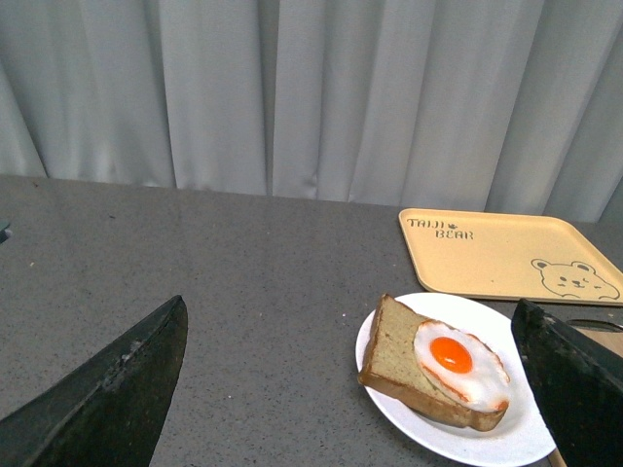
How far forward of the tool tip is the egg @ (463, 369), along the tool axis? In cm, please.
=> 17.9
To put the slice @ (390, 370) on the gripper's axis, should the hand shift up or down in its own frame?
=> down
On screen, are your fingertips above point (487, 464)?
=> yes
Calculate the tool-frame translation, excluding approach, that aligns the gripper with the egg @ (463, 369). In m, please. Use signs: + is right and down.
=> (0.136, 0.226)
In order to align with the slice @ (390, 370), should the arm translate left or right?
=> right
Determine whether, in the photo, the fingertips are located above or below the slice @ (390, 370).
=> above
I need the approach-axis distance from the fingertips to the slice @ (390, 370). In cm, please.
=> 17.2
